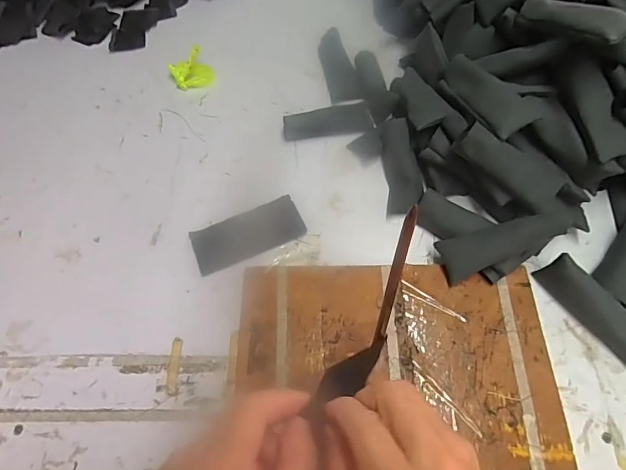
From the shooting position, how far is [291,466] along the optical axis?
0.197m

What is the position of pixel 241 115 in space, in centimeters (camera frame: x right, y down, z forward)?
(-9.0, -15.1, 52.0)

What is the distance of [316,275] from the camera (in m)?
0.400

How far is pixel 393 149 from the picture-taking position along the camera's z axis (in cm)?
44.8

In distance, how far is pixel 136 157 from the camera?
1.626 ft

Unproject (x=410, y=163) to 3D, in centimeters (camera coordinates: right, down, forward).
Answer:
(10.4, -7.6, 43.8)

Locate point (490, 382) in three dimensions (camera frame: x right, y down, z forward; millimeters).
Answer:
(151, 125, 350)

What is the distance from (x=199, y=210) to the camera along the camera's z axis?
450 millimetres

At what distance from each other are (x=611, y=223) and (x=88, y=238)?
21.78 inches

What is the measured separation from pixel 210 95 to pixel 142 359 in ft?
1.116

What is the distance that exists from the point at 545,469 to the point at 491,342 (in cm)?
10.0

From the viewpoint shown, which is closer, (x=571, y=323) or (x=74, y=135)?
(x=571, y=323)

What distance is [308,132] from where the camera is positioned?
1.634 feet

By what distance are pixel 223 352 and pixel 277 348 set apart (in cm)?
5.2

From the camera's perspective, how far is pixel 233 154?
48.8cm

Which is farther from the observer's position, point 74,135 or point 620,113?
point 74,135

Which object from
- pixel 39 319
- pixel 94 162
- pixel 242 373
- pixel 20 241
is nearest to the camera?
pixel 242 373

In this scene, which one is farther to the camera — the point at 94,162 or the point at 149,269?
the point at 94,162

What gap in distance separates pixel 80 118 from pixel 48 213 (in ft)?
0.456

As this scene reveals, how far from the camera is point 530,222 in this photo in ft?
1.218

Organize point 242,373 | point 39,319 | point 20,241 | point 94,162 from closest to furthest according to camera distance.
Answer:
point 242,373 < point 39,319 < point 20,241 < point 94,162

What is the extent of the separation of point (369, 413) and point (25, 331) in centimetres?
35.8

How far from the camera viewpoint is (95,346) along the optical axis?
38.5 centimetres
